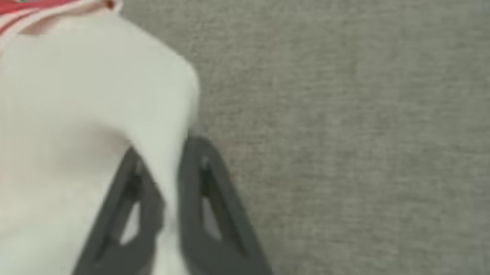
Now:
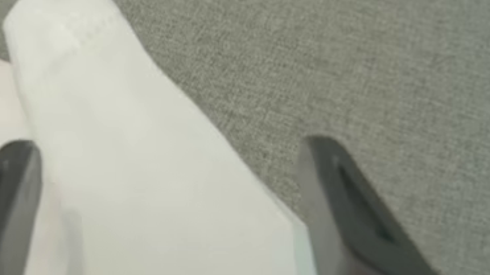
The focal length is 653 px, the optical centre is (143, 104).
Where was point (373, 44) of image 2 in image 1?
out of view
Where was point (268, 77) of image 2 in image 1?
out of view
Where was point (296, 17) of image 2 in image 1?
out of view
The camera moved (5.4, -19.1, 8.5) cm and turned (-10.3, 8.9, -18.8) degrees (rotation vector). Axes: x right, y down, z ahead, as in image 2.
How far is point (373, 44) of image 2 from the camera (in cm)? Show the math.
Match in image 1: out of view, so can't triangulate
Estimated depth ≈ 20.4 cm
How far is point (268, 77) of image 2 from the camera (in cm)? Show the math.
Match in image 1: out of view, so can't triangulate
Estimated depth ≈ 19.5 cm
